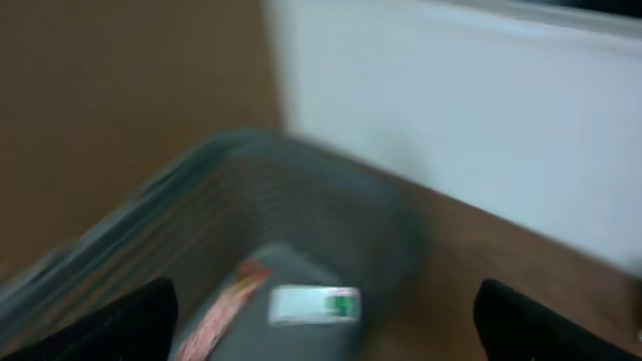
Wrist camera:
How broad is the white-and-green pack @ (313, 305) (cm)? 5.8 cm
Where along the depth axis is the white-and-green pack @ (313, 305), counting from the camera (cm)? 51.1 cm
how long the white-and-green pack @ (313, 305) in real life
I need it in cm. 14.7 cm
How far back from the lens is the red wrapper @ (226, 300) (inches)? 20.7 in
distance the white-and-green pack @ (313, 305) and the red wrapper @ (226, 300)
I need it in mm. 142 mm
